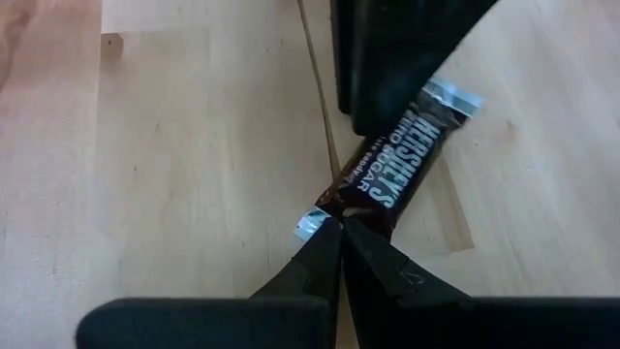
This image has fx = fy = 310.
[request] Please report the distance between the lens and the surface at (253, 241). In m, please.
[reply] Looks like 0.104 metres.
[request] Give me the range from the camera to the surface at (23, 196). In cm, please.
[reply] Approximately 10.1 centimetres.
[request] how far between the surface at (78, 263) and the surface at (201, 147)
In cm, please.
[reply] Best guess: 5.2 centimetres.
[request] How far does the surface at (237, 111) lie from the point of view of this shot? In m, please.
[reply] Roughly 0.119 metres.
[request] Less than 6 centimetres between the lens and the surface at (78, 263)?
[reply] No.
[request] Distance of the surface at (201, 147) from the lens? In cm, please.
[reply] Looks like 11.3 centimetres.
